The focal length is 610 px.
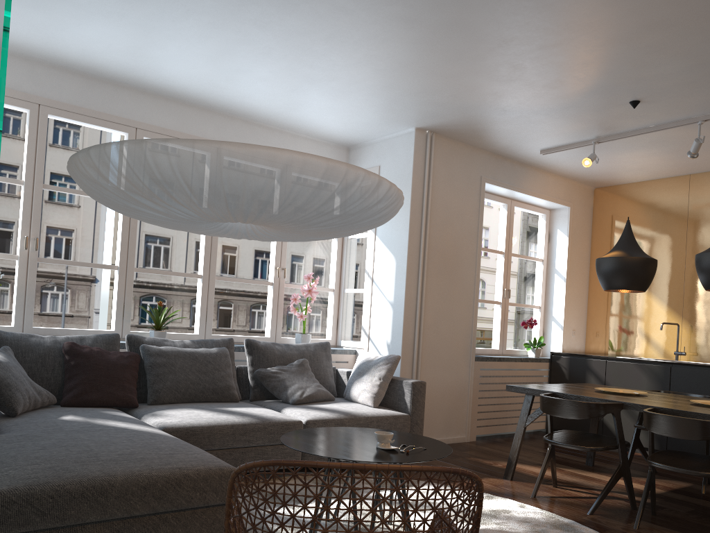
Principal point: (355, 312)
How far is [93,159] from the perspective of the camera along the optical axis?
224cm

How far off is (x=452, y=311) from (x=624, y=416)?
1.98 meters

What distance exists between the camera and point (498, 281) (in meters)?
28.6

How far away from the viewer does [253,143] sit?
5436 mm

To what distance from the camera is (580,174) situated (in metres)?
6.52

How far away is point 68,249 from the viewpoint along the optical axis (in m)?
53.6

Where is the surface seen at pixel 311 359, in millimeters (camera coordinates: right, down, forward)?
(-358, 383, 5059)

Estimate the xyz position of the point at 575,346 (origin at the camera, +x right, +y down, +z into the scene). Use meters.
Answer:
(2.49, 0.38, 6.92)

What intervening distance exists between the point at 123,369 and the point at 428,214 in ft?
9.40

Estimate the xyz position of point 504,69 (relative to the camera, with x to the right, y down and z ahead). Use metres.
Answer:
(0.98, -1.60, 4.04)

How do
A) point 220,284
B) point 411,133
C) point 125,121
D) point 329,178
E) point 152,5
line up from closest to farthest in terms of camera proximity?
point 329,178
point 152,5
point 125,121
point 411,133
point 220,284

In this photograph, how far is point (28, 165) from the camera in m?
4.34

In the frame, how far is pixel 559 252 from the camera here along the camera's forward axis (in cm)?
685

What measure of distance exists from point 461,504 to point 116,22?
3.56 metres

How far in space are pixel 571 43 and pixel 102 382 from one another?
352cm

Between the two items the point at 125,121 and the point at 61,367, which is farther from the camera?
the point at 125,121

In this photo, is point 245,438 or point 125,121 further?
point 125,121

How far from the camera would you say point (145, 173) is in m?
2.20

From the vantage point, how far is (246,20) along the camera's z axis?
3.60 m

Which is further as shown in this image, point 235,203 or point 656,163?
point 656,163

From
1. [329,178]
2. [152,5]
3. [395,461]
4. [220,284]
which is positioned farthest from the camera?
[220,284]

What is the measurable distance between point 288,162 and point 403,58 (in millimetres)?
2224

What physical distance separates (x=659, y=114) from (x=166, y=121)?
3857 millimetres
